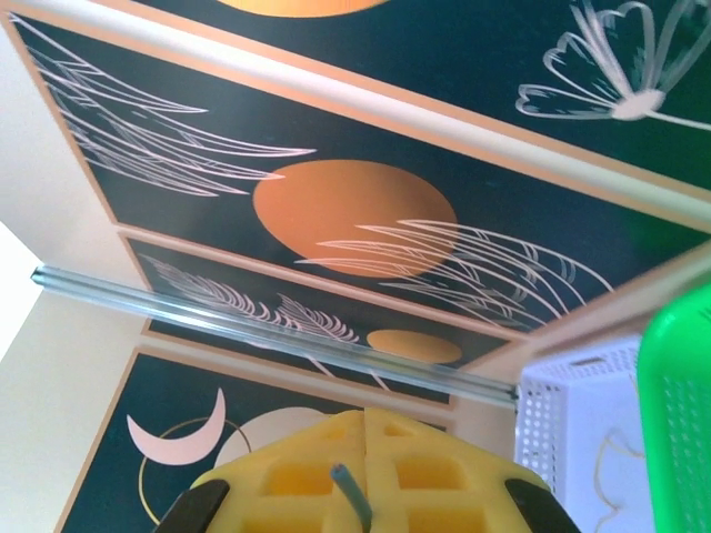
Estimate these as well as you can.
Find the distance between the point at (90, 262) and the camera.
Along the camera's viewing axis, the point at (90, 262) is 75.2 centimeters out.
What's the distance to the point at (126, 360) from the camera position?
In camera coordinates, the point at (126, 360) has a depth of 79.6 centimeters.
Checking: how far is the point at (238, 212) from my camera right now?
The depth at the point at (238, 212) is 51.2 centimeters.
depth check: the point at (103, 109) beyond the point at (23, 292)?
No.
